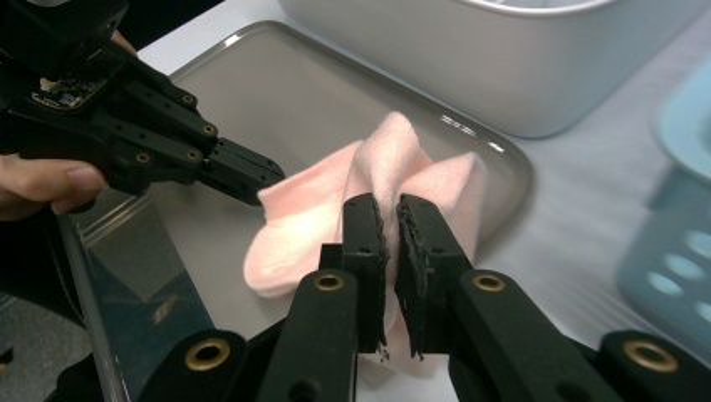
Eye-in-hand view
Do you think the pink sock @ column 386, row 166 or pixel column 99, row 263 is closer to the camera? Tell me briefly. The pink sock @ column 386, row 166, by the look of it.
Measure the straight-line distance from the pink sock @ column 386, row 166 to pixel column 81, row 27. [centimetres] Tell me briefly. approx 14.4cm
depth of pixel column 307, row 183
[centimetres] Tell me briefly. 19.1cm or so.
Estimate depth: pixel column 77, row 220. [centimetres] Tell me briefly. I'd estimate 25.3cm.
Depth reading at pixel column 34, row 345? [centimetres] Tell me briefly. I'd say 103.2cm.
